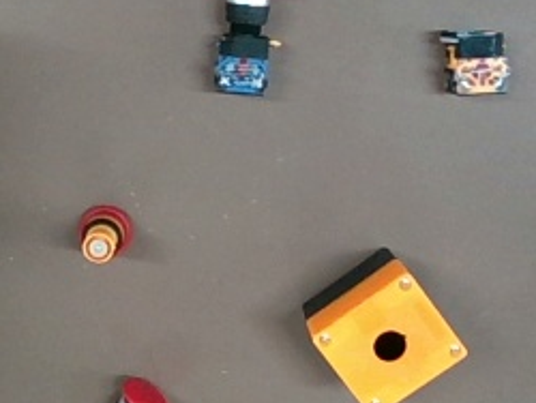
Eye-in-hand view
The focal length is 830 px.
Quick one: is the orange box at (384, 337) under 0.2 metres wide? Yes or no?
yes
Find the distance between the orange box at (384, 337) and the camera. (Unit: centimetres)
55.4 centimetres
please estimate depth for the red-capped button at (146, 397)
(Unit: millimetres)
602 millimetres
